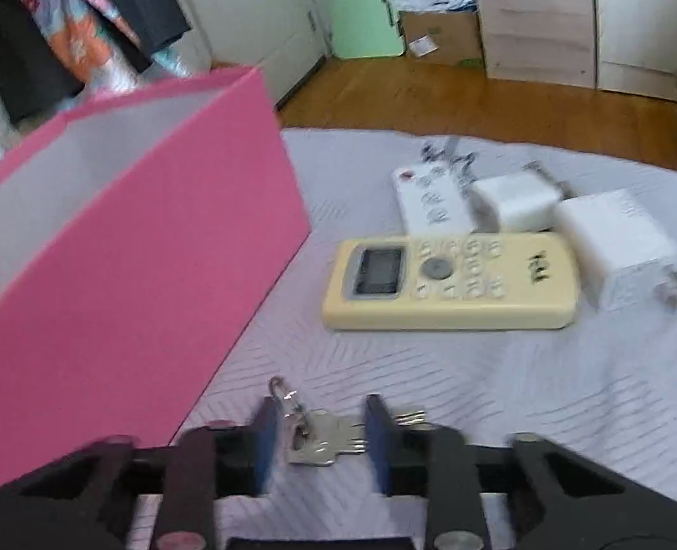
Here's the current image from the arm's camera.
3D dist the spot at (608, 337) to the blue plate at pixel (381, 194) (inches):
Blue plate not visible
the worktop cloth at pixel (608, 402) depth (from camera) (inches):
6.5
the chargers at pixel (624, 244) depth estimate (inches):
7.7
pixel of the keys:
(324, 438)
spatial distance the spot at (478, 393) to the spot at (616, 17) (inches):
68.2
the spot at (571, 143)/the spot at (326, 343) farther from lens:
spot at (571, 143)
